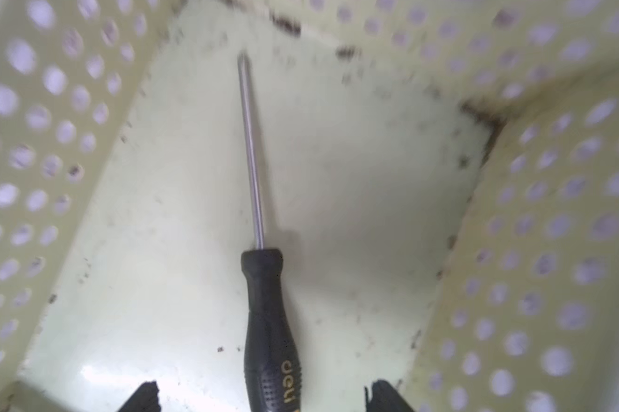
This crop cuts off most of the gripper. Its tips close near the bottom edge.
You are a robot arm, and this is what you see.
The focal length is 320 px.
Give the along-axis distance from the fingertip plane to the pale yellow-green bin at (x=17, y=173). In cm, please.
Roughly 5.2 cm
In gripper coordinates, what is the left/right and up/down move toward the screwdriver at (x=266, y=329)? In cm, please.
0.2 cm to the right, 2.2 cm down
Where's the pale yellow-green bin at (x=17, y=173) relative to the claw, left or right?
Left
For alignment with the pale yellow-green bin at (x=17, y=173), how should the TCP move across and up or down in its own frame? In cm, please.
9.1 cm to the left, 4.8 cm up
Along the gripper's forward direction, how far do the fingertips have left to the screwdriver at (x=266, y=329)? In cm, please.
Roughly 4.8 cm
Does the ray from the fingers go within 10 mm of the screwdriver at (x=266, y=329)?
No
